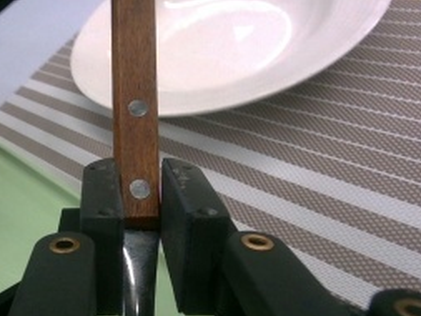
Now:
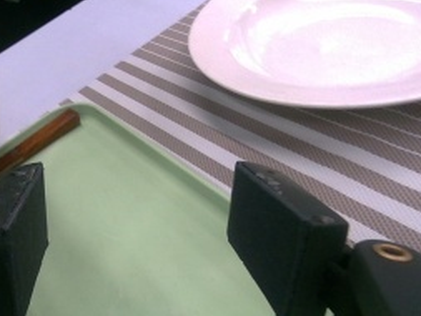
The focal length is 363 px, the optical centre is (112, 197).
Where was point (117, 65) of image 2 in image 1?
[17, 91]
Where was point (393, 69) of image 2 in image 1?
[258, 61]
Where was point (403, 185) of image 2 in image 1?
[273, 176]
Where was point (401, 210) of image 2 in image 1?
[273, 202]
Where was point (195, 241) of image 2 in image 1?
hidden
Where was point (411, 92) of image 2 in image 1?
[261, 88]
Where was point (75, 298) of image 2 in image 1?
out of view
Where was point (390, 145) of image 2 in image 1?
[261, 138]
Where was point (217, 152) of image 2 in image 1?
hidden
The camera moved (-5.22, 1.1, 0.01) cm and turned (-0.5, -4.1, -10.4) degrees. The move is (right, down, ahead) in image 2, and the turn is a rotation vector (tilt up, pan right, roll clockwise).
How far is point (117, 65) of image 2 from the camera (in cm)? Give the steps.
Same point in image 1: (17, 91)
Lens distortion: small
Without the rotation = (17, 91) rotated by (0.5, 4.1, 10.4) degrees = (65, 76)
Shift in x = 65 − 117 = -52 px
Pixels from centre = 65 − 112 = -47 px
Depth = (focal length × move right − pixels from centre × move ahead) ÷ shift = (363 × (-5.22) − (-47) × 0.01) ÷ (-52) = (-1894.86 − (-0.47)) ÷ (-52) = -1894.39 ÷ (-52) = 36.4 cm
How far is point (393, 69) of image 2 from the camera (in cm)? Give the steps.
Same point in image 1: (258, 61)
Lens distortion: small
Without the rotation = (258, 61) rotated by (0.5, 4.1, 10.4) degrees = (313, 85)
Shift in x = 313 − 393 = -80 px
Pixels from centre = 313 − 112 = 201 px
Depth = (focal length × move right − pixels from centre × move ahead) ÷ shift = (363 × (-5.22) − 201 × 0.01) ÷ (-80) = (-1894.86 − 2.01) ÷ (-80) = -1896.87 ÷ (-80) = 23.7 cm
